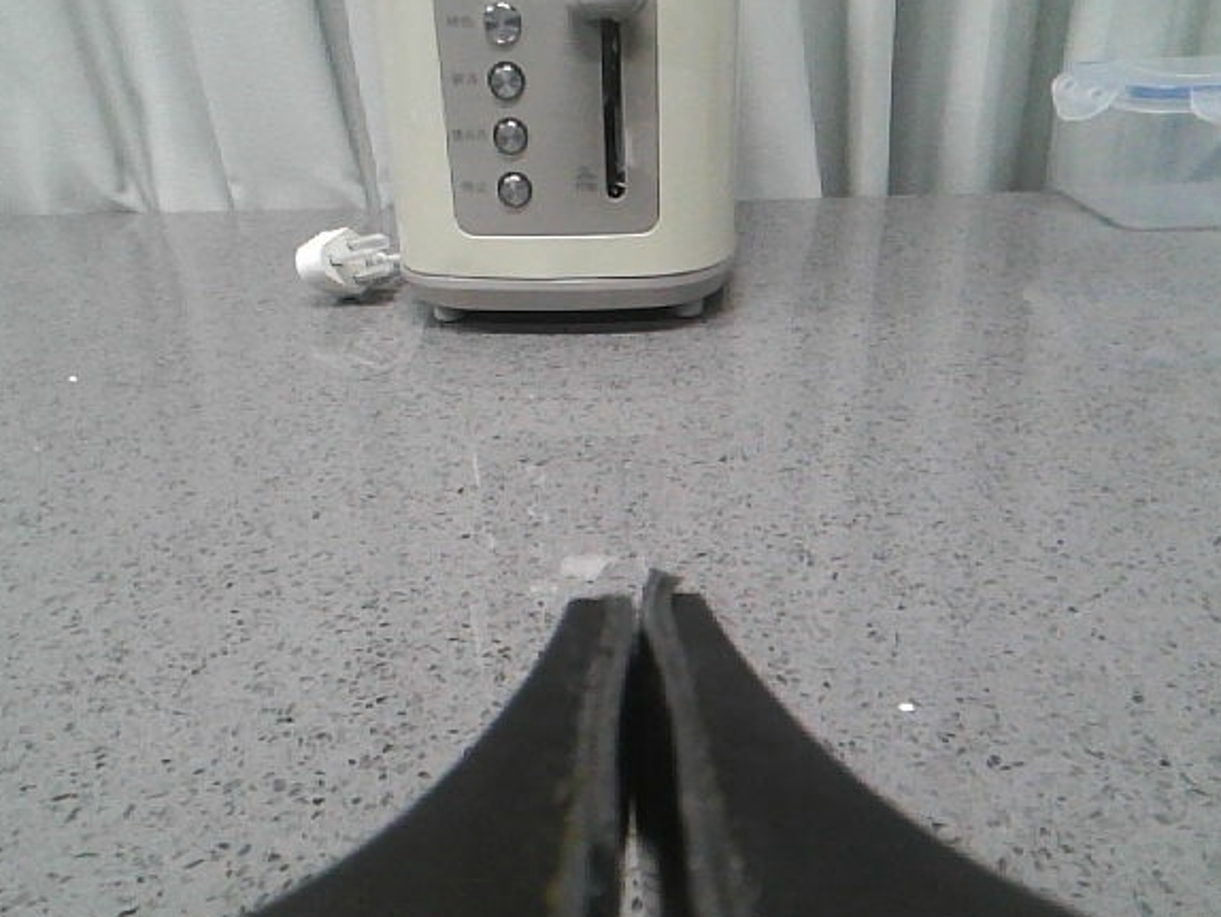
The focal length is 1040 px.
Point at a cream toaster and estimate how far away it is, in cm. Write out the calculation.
Location: (558, 130)
Endpoints: (390, 140), (734, 140)
Span in the image = 734 - 390 = 344 px
True span ≈ 13.9 cm
Distance from the camera = focal length * true span / span in the image = 1040 * 13.9 / 344 = 42.0 cm
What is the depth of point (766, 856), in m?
0.068
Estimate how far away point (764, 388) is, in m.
0.389
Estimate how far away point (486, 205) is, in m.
0.420
